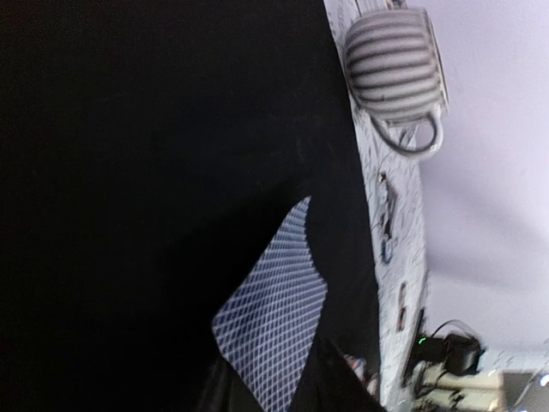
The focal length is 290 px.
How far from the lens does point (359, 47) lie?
0.603 ft

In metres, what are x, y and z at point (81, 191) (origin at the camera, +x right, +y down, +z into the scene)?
(-0.048, -0.003, 0.063)

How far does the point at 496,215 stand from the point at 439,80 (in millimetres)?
539

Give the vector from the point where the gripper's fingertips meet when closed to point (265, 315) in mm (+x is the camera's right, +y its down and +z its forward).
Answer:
(-3, -10, 8)

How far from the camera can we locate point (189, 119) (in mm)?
91

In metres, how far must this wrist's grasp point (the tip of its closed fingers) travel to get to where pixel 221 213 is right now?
0.05

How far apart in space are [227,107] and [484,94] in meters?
0.58

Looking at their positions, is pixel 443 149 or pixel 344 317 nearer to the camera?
pixel 344 317

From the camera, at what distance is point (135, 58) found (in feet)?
0.24

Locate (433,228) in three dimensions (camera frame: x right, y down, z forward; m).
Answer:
(0.386, 0.064, 0.624)

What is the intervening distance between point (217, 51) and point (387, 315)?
32.3cm

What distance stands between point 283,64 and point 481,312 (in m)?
0.84

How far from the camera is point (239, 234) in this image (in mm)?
110

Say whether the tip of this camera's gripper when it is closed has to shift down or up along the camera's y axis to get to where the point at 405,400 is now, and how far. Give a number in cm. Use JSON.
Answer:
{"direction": "down", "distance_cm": 41.6}

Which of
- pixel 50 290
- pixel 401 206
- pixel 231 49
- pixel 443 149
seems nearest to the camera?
pixel 50 290

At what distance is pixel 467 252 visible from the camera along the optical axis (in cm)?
59.6

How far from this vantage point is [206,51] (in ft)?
0.32

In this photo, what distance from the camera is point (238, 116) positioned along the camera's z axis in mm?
111

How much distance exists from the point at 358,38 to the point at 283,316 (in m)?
0.19

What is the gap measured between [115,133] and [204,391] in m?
0.08

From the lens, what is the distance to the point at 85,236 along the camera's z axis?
63 mm

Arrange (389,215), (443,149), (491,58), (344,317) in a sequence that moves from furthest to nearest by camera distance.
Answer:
1. (443,149)
2. (491,58)
3. (389,215)
4. (344,317)

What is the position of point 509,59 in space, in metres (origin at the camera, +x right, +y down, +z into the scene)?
(0.455, -0.273, 0.386)

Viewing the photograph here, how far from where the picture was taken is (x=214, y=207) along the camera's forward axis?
10.0 centimetres

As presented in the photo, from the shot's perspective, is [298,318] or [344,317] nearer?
[298,318]

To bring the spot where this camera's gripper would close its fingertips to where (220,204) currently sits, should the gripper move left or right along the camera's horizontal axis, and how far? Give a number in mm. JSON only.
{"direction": "left", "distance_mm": 19}

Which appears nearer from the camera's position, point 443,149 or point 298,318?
point 298,318
